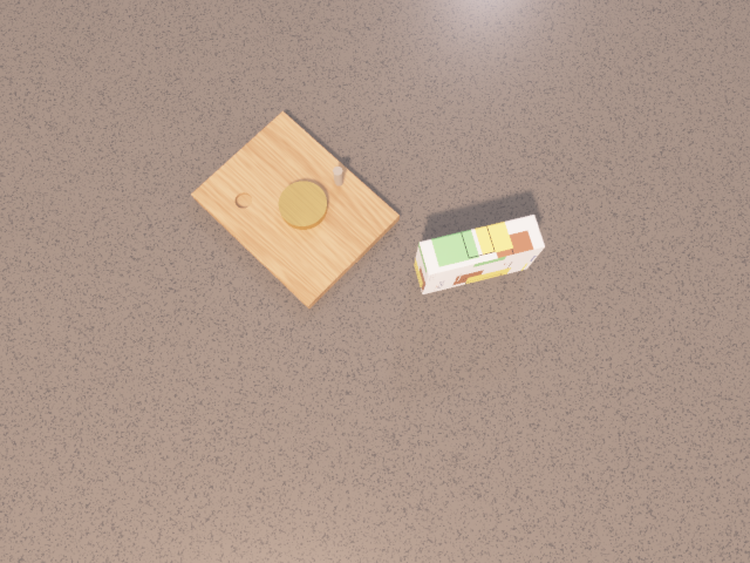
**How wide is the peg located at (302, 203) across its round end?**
3 centimeters

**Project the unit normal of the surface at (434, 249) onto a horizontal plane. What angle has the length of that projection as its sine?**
0°

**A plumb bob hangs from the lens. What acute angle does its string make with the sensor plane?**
75°

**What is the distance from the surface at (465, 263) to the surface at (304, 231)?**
10 centimeters

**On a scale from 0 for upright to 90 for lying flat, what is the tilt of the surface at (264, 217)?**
90°

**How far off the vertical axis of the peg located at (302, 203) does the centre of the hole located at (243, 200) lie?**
4 centimeters

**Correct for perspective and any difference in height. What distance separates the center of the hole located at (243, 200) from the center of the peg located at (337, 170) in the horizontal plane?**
6 centimeters

